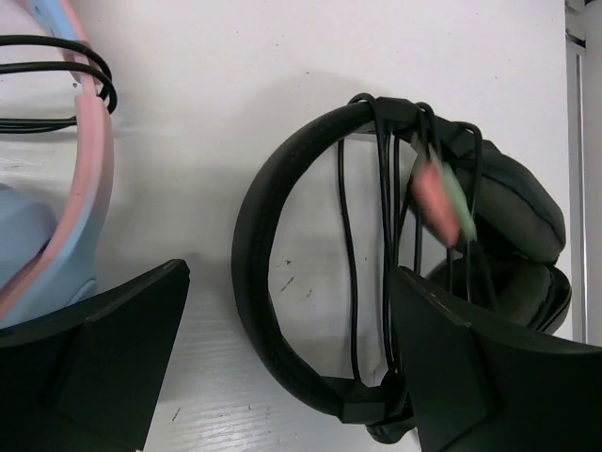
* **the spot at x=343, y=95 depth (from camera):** 21.7 cm.
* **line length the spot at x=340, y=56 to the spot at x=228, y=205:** 11.3 cm.
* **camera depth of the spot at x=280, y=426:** 19.1 cm.
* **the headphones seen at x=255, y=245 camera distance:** 13.9 cm.
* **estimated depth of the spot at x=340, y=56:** 21.6 cm.
